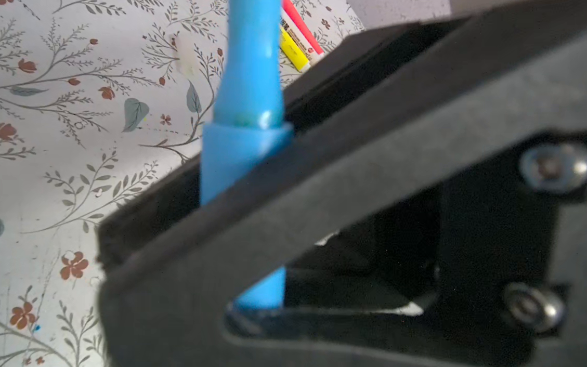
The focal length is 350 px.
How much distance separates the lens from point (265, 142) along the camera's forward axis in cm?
5.6

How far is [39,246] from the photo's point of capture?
191 mm

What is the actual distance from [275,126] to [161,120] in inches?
9.89

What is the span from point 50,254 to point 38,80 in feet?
0.40

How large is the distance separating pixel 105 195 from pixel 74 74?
95mm

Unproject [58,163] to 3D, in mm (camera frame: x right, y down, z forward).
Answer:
(-160, -13, 215)

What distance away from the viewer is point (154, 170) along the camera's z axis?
0.849 ft

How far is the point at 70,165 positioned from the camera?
220mm

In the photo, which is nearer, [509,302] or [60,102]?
[509,302]

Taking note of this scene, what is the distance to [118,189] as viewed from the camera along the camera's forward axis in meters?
0.23

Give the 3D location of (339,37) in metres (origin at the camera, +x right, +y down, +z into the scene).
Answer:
(0.061, -0.200, 0.529)

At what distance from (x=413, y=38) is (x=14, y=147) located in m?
0.24

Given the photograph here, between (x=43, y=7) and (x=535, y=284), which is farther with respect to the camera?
(x=43, y=7)

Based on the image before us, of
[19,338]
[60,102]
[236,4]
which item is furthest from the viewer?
[60,102]

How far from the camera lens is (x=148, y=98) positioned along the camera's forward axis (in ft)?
0.92

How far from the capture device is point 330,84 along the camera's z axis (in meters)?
0.07

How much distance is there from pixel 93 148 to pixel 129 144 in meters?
0.03

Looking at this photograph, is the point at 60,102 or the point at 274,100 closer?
the point at 274,100

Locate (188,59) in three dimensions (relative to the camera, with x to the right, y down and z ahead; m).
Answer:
(-0.103, -0.112, 0.326)

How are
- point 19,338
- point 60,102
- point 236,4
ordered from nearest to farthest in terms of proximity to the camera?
point 236,4
point 19,338
point 60,102

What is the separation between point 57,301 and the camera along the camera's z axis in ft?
0.61

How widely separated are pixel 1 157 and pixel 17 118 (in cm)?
3.0

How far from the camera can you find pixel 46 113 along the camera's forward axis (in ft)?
0.73
